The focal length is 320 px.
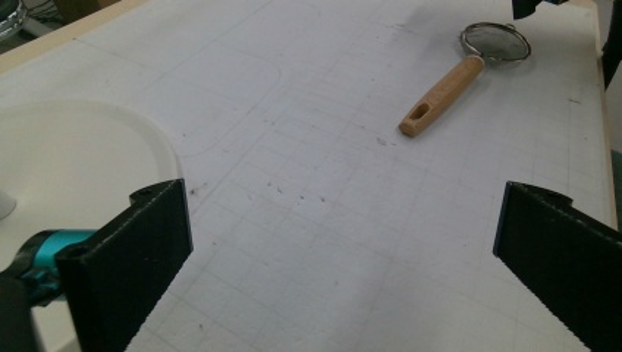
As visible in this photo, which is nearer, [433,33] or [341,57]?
[341,57]

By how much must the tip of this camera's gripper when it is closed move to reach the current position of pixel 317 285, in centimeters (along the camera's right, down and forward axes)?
(-0.6, 5.5, 6.8)

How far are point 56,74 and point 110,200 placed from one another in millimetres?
188

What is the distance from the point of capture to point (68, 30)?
1.155 feet

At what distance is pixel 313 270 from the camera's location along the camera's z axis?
18.7 centimetres

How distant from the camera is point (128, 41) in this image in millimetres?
342

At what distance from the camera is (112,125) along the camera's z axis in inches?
9.58

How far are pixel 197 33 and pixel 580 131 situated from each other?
0.40 meters

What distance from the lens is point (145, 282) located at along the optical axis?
0.07m

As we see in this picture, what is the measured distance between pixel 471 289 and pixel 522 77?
10.14 inches

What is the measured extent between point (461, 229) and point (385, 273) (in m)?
0.06

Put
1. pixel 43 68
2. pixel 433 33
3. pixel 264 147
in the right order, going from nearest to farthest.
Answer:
1. pixel 264 147
2. pixel 43 68
3. pixel 433 33

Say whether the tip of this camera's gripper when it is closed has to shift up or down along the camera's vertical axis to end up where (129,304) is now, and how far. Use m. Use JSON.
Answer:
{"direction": "down", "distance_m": 0.020}

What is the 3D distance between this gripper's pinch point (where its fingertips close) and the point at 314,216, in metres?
0.10

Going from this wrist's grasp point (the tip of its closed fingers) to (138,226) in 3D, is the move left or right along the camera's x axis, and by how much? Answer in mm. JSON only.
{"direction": "left", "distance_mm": 48}

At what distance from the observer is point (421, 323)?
0.17 meters

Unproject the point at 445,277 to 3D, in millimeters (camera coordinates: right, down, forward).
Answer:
(79, 60, 187)

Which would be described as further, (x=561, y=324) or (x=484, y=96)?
(x=484, y=96)

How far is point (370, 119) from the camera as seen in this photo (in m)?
0.28

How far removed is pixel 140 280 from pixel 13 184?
20.5 cm

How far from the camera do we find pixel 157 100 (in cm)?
28.1

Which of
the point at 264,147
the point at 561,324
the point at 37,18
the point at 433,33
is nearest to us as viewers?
the point at 561,324

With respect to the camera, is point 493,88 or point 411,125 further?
point 493,88

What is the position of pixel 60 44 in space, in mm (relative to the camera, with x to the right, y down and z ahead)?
(-263, -138, 331)

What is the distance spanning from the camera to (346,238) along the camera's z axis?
0.661ft

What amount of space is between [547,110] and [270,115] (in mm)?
257

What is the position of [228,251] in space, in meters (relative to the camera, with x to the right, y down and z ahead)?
(-0.050, 0.045, 0.192)
